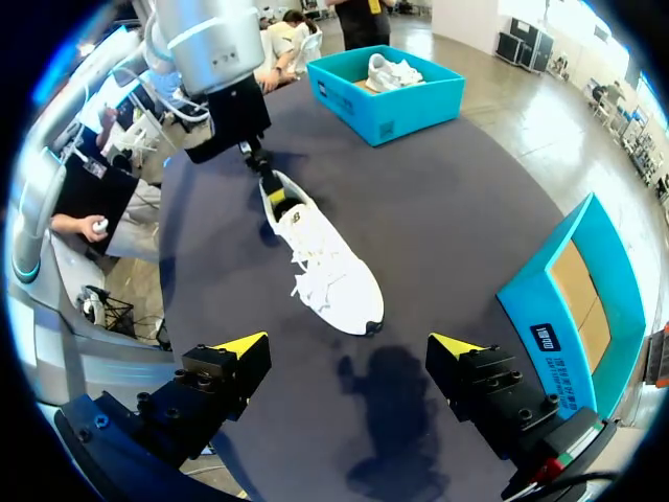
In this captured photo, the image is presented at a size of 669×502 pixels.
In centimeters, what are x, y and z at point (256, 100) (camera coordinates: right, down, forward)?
(-10.6, -17.8, 18.8)

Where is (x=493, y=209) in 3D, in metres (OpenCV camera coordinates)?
(0.300, -0.099, 0.379)

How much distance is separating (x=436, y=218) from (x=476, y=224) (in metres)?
0.084

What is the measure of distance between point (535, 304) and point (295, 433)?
42.9 centimetres

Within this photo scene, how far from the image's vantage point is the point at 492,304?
31.6cm

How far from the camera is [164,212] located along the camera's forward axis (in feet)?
1.674

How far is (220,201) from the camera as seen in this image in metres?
0.476

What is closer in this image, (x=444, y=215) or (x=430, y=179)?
(x=444, y=215)

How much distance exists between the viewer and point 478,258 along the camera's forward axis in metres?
0.349

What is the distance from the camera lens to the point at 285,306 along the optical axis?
0.362m

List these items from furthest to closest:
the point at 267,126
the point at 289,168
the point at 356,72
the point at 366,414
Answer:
the point at 356,72
the point at 289,168
the point at 366,414
the point at 267,126

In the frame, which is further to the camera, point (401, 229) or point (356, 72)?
point (356, 72)

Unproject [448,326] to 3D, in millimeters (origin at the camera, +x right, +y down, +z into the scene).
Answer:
(160, 112, 317)

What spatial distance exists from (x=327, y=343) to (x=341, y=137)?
1.540ft

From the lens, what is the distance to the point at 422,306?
334 millimetres

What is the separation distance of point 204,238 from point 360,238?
1.208ft

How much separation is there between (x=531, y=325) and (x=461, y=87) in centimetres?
56.1

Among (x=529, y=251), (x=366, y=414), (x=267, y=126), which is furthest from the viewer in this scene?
(x=529, y=251)

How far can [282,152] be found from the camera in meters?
0.506

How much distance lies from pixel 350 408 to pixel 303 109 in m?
0.783

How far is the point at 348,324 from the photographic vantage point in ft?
0.948

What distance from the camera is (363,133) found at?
18.49 inches

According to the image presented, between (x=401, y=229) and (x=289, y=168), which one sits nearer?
(x=401, y=229)
